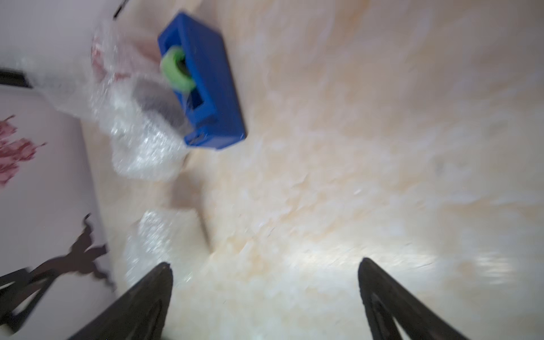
Comparing pixel (46, 46) with pixel (229, 66), the object at greater depth is pixel (46, 46).
The segment joining pixel (250, 191) and pixel (204, 188) has a length of 98 mm.
In camera coordinates, pixel (337, 212) has a depth of 218 mm.
